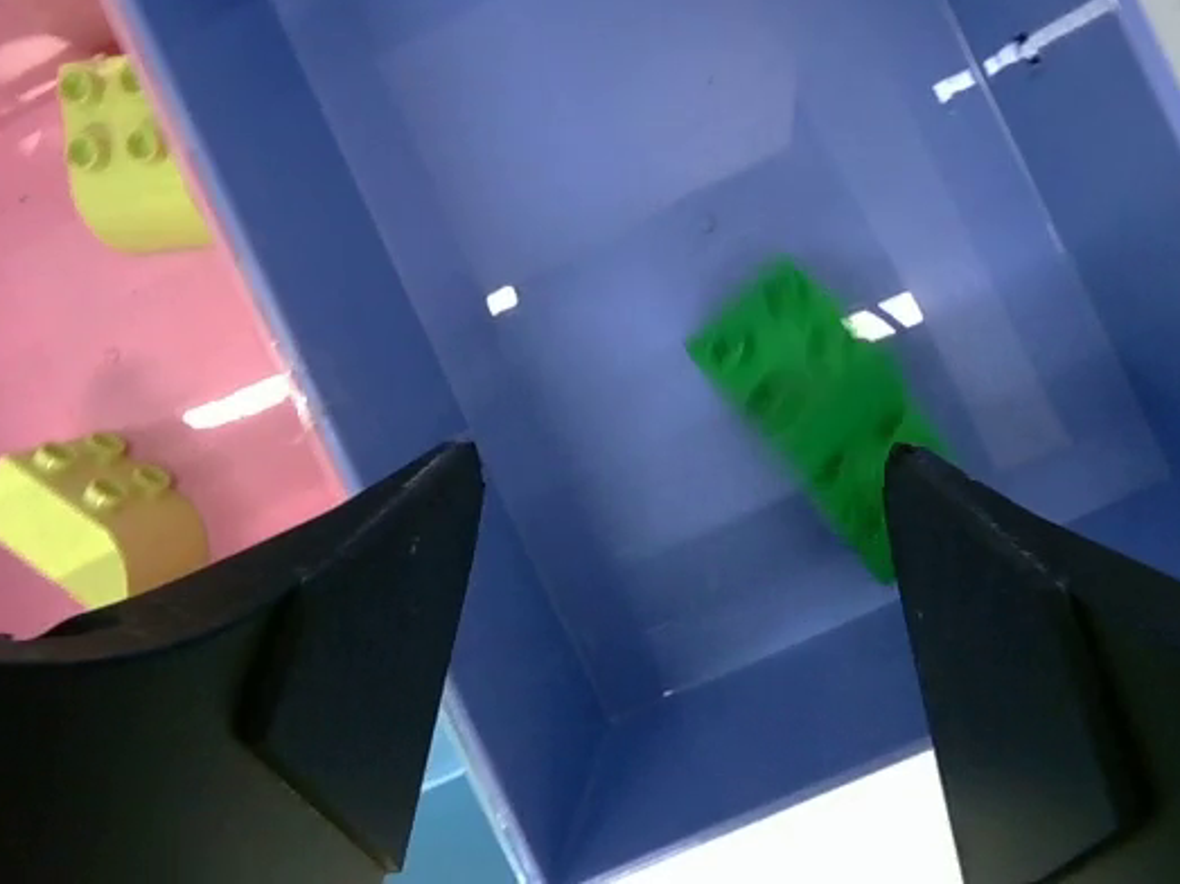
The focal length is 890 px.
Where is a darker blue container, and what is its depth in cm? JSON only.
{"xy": [513, 71], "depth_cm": 23.1}
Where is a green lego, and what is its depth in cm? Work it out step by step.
Location: (813, 386)
Opposite edges: (787, 458), (897, 368)
Apparent size = √((897 − 787)² + (458 − 368)²) = 142 px
True size ≈ 3.2 cm
Distance = focal length × true size / apparent size = 890 × 3.2 / 142 = 20.1 cm
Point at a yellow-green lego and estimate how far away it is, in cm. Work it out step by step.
Location: (127, 183)
Opposite edges: (70, 64), (157, 250)
Apparent size = √((157 − 70)² + (250 − 64)²) = 205 px
True size ≈ 4.9 cm
Distance = focal length × true size / apparent size = 890 × 4.9 / 205 = 21.3 cm
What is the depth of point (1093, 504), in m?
0.219
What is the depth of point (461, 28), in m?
0.232
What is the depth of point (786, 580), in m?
0.228
